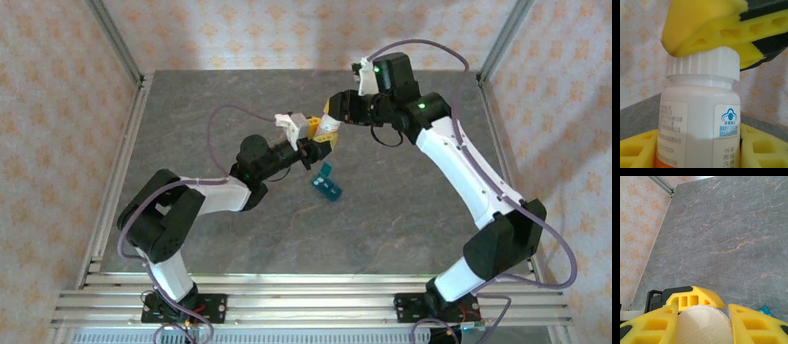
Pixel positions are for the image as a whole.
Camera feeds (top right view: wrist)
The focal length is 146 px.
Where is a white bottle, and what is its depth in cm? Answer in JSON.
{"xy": [698, 120], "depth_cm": 6.4}
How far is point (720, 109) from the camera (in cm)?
6.6
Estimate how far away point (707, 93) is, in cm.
6.6
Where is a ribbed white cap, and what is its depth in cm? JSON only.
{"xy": [703, 64], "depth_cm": 6.6}
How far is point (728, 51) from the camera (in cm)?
7.1
